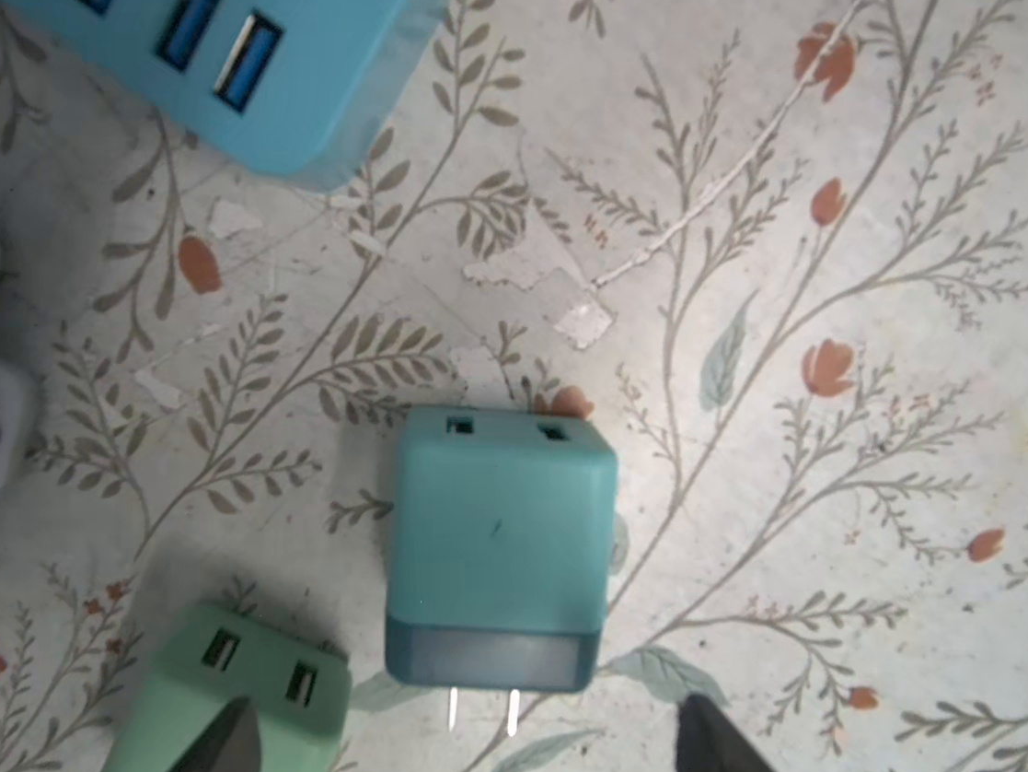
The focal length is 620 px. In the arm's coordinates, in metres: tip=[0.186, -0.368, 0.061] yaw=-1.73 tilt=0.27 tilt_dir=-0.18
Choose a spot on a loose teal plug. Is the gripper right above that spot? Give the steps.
Loose teal plug: at (499, 544)
Going straight down, the gripper lands at: (460, 650)
Offset right in the image ≈ 0.007 m
Offset up in the image ≈ 0.020 m
Image right, in the arm's axes = (cos(yaw), sin(yaw)) = (cos(-1.73), sin(-1.73)) = (-0.159, -0.987)
Image up, in the arm's axes = (-sin(yaw), cos(yaw)) = (0.987, -0.159)
Move = offset right × image right + offset up × image up = 0.007 × (-0.159, -0.987) + 0.020 × (0.987, -0.159) = (0.019, -0.010) m
Target = tip + move = (0.186, -0.368) + (0.019, -0.010) = (0.205, -0.378) m
Length of the move = √(0.019² + (-0.010)²) = 0.021 m
Lined up (within 0.02 m)? 0.021 ≥ 0.02, so no
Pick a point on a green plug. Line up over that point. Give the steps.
Green plug: at (250, 667)
Going straight down, the gripper lands at: (460, 650)
Offset right in the image ≈ -0.044 m
Offset up in the image ≈ -0.011 m
Image right, in the arm's axes = (cos(yaw), sin(yaw)) = (cos(-1.73), sin(-1.73)) = (-0.159, -0.987)
Image up, in the arm's axes = (-sin(yaw), cos(yaw)) = (0.987, -0.159)
Move = offset right × image right + offset up × image up = -0.044 × (-0.159, -0.987) + (-0.011) × (0.987, -0.159) = (-0.004, 0.045) m
Target = tip + move = (0.186, -0.368) + (-0.004, 0.045) = (0.182, -0.323) m
Length of the move = √((-0.004)² + 0.045²) = 0.045 m
Lined up already (within 0.02 m)? 0.045 ≥ 0.02, so no
